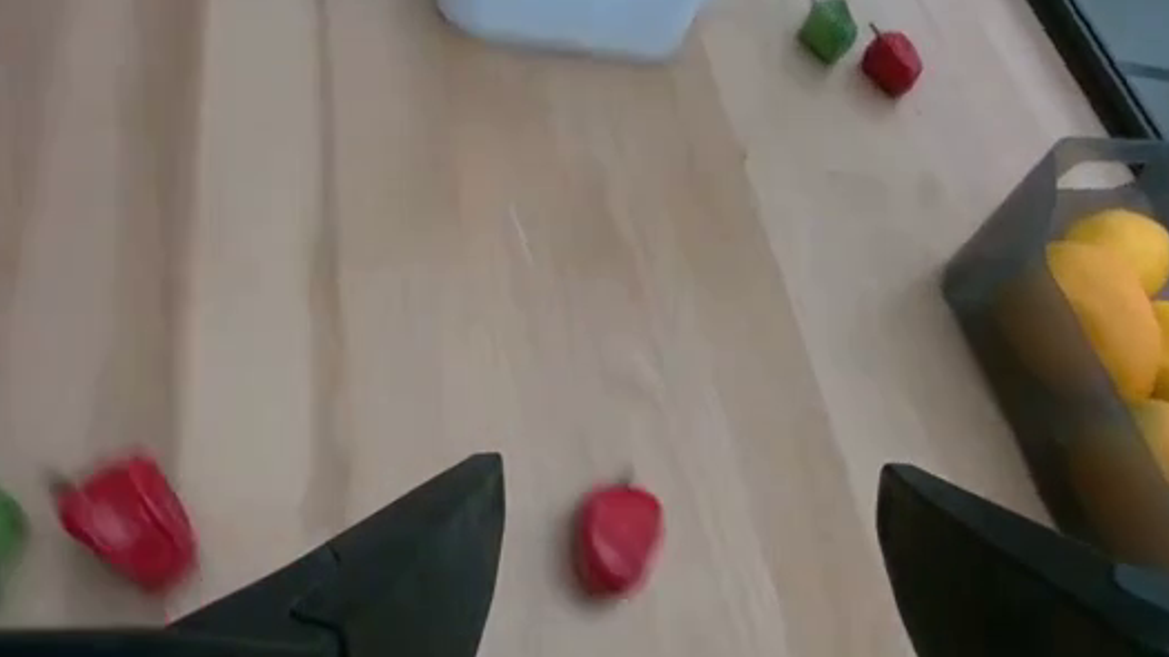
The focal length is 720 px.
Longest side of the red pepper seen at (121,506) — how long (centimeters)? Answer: around 3.6 centimeters
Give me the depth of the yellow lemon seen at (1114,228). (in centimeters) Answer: around 34.7 centimeters
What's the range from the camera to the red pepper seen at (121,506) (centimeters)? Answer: around 18.6 centimeters
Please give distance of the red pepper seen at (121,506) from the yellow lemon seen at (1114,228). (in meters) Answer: around 0.415 meters
